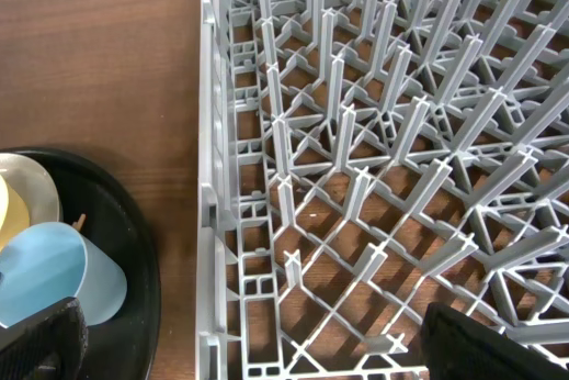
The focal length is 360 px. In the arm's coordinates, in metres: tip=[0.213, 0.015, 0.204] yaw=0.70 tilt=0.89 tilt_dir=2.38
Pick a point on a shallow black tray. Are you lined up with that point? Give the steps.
Shallow black tray: pixel (116, 365)
Where the gripper would land if lowered vertically: (287, 346)
Gap right in the picture ≈ -0.146 m
Gap up in the picture ≈ -0.015 m
Picture right, in the arm's axes = (cos(yaw), sin(yaw)) = (cos(0.70), sin(0.70)) = (0.765, 0.644)
Picture up, in the arm's axes = (-sin(yaw), cos(yaw)) = (-0.644, 0.765)
Move = gap right · picture right + gap up · picture up = -0.146 · (0.765, 0.644) + (-0.015) · (-0.644, 0.765) = (-0.102, -0.105) m
Goal = tip + move = (0.213, 0.015) + (-0.102, -0.105) = (0.111, -0.090) m
Length of the move = √((-0.102)² + (-0.105)²) = 0.146 m
Lined up (within 0.02 m)? 0.146 ≥ 0.02, so no
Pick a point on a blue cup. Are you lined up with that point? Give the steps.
Blue cup: pixel (53, 266)
Where the gripper would land if lowered vertically: (287, 346)
Gap right in the picture ≈ -0.177 m
Gap up in the picture ≈ 0.055 m
Picture right, in the arm's axes = (cos(yaw), sin(yaw)) = (cos(0.70), sin(0.70)) = (0.765, 0.644)
Picture up, in the arm's axes = (-sin(yaw), cos(yaw)) = (-0.644, 0.765)
Move = gap right · picture right + gap up · picture up = -0.177 · (0.765, 0.644) + 0.055 · (-0.644, 0.765) = (-0.171, -0.072) m
Goal = tip + move = (0.213, 0.015) + (-0.171, -0.072) = (0.042, -0.057) m
Length of the move = √((-0.171)² + (-0.072)²) = 0.186 m
Lined up (within 0.02 m)? 0.186 ≥ 0.02, so no
